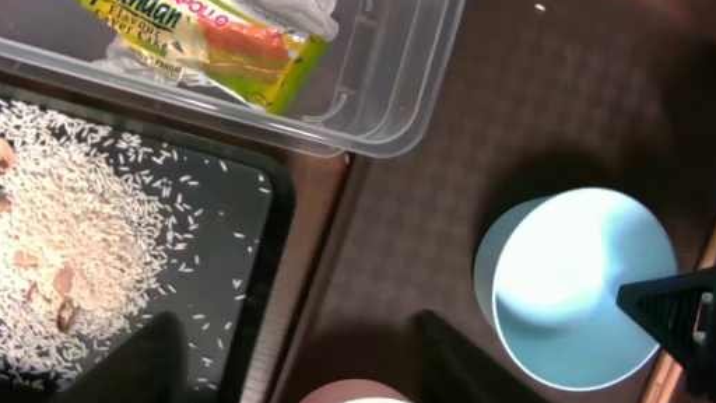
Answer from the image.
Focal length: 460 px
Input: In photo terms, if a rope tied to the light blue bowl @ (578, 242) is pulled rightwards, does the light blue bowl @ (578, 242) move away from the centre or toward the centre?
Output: away from the centre
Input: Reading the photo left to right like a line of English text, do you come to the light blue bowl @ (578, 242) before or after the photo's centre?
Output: after
